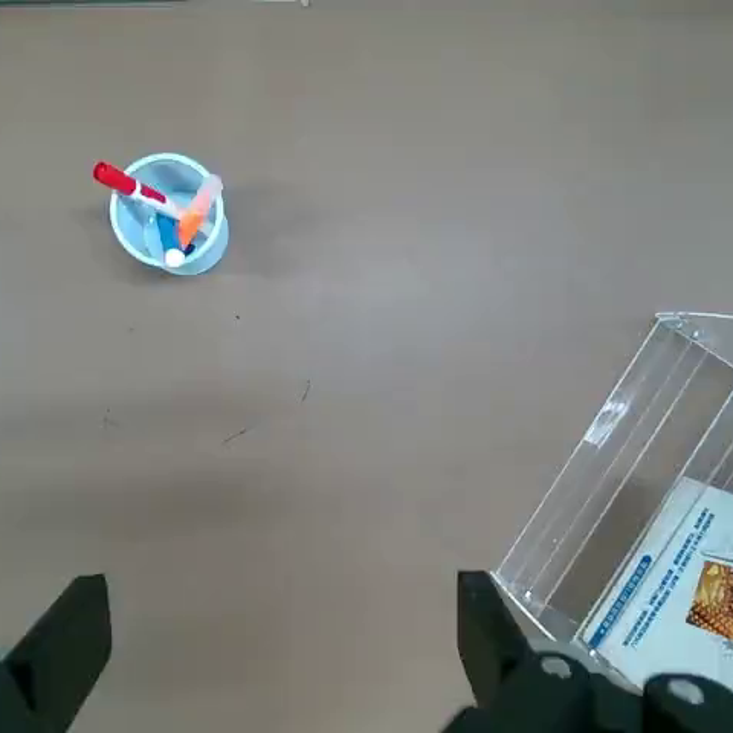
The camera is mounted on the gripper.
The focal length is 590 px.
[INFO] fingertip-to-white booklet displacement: Right 0.299 m, down 0.154 m, forward 0.271 m.
